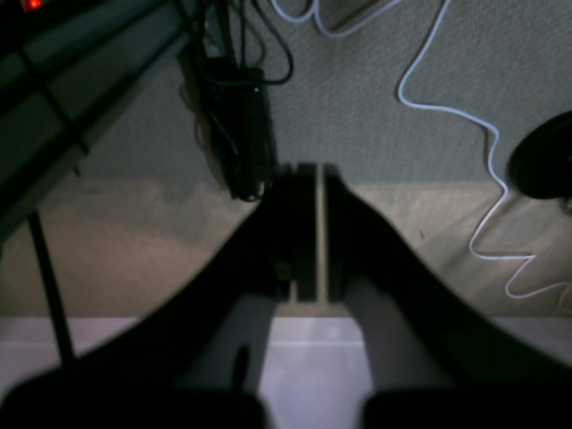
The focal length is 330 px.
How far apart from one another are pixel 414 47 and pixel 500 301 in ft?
3.30

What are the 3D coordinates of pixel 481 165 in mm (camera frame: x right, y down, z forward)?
(469, -118, 739)

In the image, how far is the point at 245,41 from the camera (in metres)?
0.58

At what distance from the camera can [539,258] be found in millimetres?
967

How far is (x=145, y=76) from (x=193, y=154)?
498 millimetres

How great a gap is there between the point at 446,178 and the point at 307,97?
39.6cm

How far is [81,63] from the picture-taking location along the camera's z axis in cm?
21.6

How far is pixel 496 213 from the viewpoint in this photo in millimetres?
838

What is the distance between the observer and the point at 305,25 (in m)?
0.56

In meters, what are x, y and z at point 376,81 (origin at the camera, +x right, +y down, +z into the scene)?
(0.176, -0.257, 0.620)

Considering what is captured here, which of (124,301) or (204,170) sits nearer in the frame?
(204,170)

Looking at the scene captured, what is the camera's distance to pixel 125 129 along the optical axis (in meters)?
0.73

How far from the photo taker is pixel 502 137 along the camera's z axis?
0.69 m

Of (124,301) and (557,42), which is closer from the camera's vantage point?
(557,42)

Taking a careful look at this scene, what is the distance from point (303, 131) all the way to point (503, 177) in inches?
20.03

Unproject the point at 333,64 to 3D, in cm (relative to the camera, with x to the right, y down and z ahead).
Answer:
(9.1, -28.0, 60.2)

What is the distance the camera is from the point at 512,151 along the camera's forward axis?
70.8 cm

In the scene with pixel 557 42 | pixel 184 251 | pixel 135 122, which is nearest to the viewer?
pixel 557 42

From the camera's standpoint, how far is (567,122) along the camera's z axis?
2.106ft

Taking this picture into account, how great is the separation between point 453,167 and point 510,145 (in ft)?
0.42

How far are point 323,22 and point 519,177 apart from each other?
58.7cm

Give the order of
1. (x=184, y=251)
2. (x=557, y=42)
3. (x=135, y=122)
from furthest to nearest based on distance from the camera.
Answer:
1. (x=184, y=251)
2. (x=135, y=122)
3. (x=557, y=42)

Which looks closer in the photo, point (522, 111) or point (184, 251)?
point (522, 111)
